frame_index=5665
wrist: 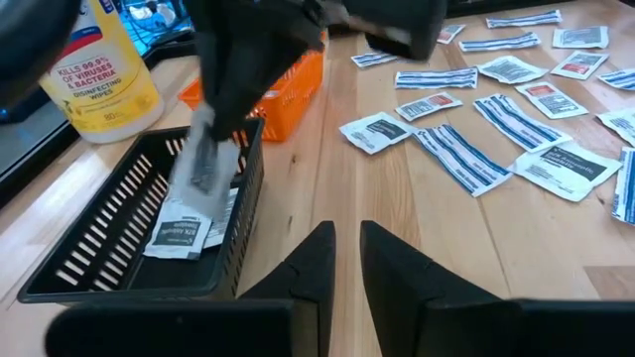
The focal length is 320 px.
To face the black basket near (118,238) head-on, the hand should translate 0.155 metres to the left and 0.062 metres down.
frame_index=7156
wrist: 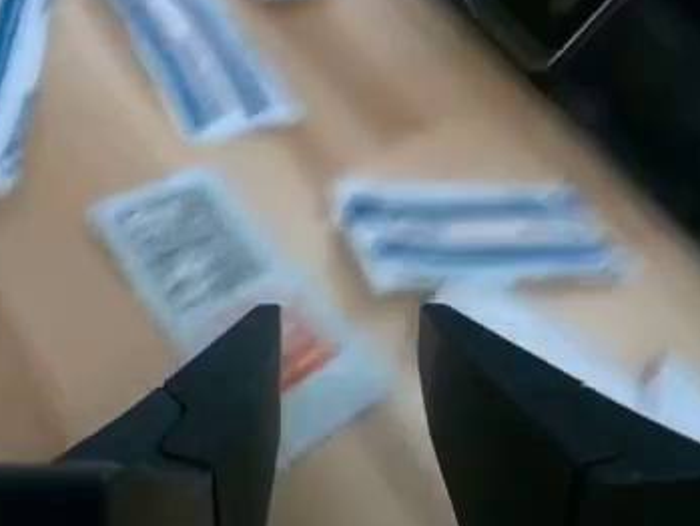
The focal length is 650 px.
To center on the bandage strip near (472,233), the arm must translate right.
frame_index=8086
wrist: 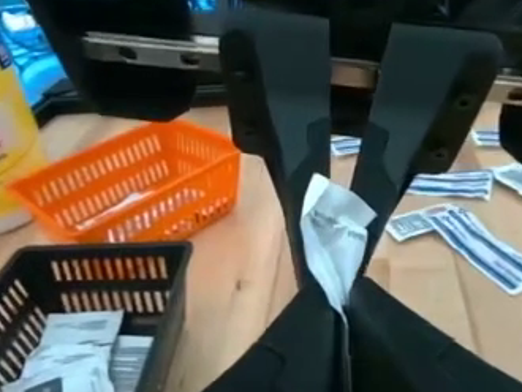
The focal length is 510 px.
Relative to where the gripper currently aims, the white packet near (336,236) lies 0.001 metres to the left and 0.013 metres up.
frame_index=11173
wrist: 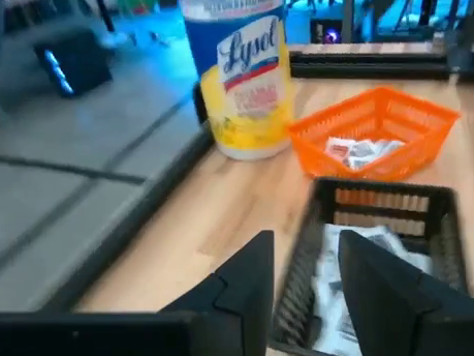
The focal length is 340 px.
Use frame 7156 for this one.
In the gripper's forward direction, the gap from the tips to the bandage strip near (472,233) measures 0.060 metres.
